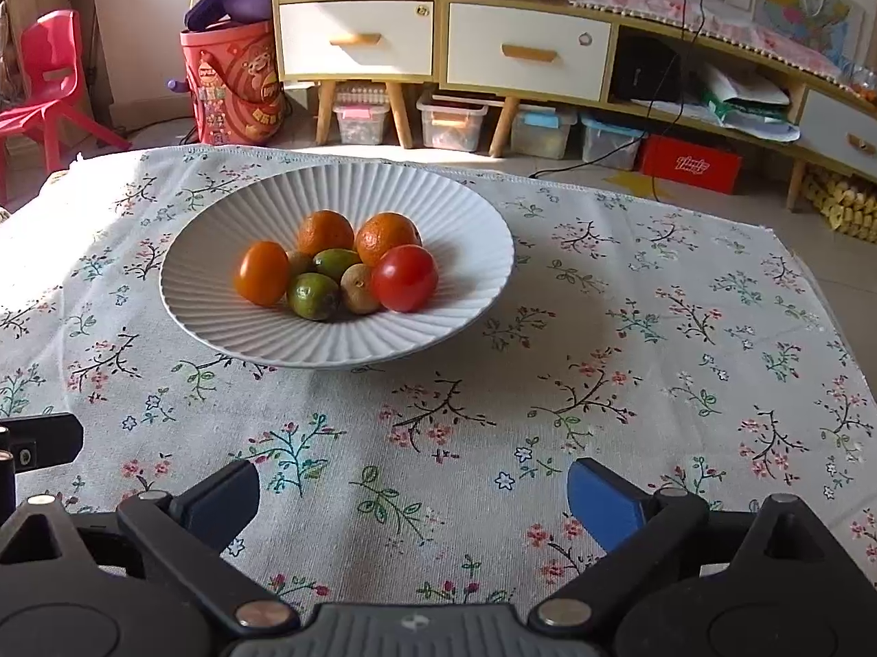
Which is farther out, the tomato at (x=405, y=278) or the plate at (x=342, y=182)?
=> the plate
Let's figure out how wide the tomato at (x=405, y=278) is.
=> 3 cm
